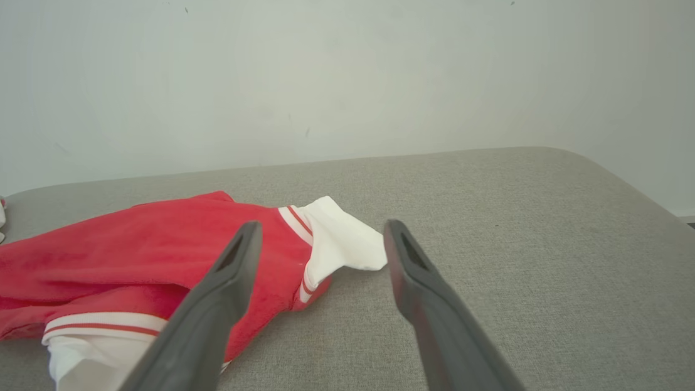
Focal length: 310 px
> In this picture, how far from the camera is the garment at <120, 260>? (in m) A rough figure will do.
about 0.25 metres
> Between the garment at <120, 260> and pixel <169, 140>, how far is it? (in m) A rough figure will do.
about 0.47 metres
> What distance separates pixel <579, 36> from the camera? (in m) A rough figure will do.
about 0.54 metres
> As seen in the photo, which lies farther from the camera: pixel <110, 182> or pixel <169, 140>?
pixel <169, 140>
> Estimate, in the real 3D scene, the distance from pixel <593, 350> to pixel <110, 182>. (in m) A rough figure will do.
about 0.65 metres
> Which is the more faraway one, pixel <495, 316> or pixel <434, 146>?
pixel <434, 146>
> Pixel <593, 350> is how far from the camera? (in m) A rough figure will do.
about 0.21 metres
